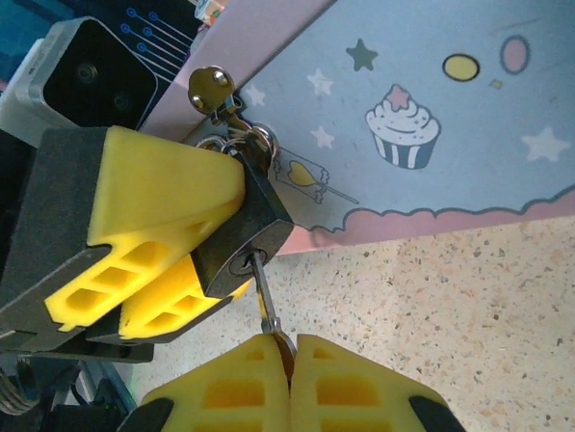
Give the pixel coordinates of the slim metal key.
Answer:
(264, 294)

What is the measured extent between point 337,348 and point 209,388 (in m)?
0.029

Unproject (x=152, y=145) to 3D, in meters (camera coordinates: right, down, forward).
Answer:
(-0.032, -0.017, 0.090)

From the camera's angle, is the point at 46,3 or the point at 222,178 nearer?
the point at 222,178

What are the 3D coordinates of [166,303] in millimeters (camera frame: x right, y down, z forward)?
(-36, 26, 111)

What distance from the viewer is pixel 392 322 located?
183 millimetres

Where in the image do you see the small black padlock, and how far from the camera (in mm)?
(240,241), 96 mm

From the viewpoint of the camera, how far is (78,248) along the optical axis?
0.270 ft

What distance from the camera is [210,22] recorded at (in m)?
0.515

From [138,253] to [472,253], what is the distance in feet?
0.446

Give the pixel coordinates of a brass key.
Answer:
(209, 84)

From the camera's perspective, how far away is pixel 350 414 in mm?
59

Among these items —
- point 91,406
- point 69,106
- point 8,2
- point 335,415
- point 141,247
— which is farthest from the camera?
point 8,2

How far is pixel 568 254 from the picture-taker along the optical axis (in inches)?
5.27

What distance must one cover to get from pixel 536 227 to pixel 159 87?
175mm

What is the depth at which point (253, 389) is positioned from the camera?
72 millimetres

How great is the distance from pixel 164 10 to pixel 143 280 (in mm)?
834

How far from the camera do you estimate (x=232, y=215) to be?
9.9 cm

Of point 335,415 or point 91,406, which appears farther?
point 91,406

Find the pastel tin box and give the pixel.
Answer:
[437, 107]

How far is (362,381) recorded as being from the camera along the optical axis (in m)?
0.071
